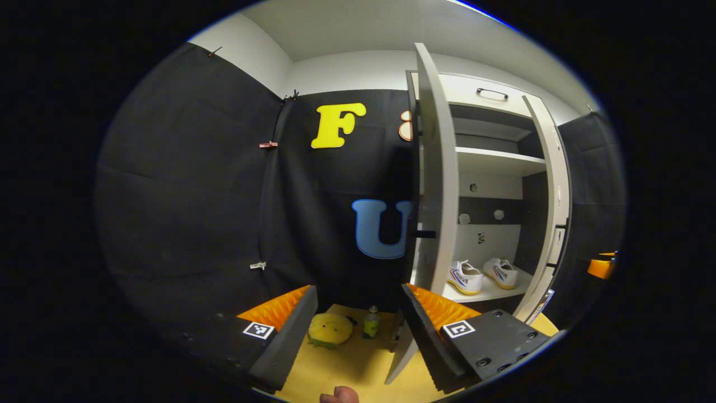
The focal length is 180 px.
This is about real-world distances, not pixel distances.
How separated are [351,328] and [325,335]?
0.412ft

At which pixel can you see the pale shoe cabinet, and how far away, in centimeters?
(495, 162), 43.2 centimeters

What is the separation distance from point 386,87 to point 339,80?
1.112 ft

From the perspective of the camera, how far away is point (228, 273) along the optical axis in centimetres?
57.5

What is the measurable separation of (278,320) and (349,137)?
0.956 metres

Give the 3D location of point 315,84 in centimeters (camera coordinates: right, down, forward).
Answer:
(-30.0, -97.3, 99.6)

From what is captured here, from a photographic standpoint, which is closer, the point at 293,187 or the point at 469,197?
the point at 469,197

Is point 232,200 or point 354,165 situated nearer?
point 232,200

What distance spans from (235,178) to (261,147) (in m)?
0.264

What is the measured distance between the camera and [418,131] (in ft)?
1.370

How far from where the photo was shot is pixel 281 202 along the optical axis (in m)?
0.882

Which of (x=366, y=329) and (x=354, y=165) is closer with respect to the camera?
(x=366, y=329)

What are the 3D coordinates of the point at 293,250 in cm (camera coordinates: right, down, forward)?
(-33.7, 28.2, 86.9)

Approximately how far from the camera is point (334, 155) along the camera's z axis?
2.969ft

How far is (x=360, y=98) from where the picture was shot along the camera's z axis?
912 millimetres

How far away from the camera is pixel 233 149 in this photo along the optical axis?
64.2 cm

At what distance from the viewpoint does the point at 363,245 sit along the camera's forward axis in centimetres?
87.6

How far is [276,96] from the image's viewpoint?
0.874 m
